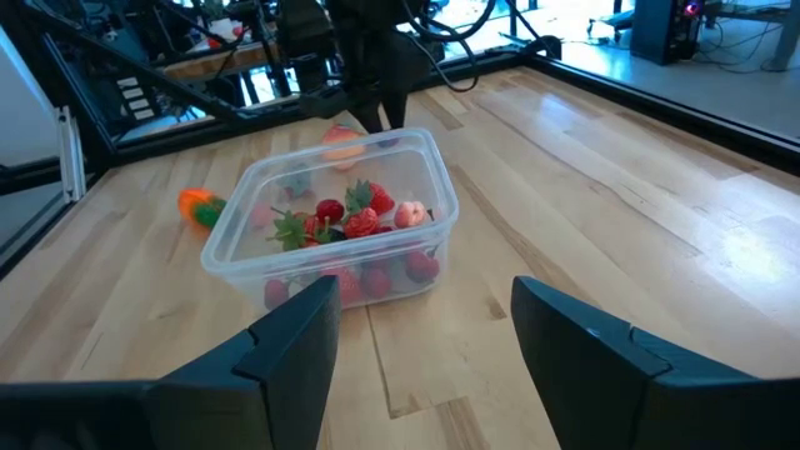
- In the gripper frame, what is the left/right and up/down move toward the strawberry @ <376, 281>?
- The gripper should go 0.025 m to the left and 0.074 m down.
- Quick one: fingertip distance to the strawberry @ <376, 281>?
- Around 0.162 m to the strawberry @ <376, 281>.
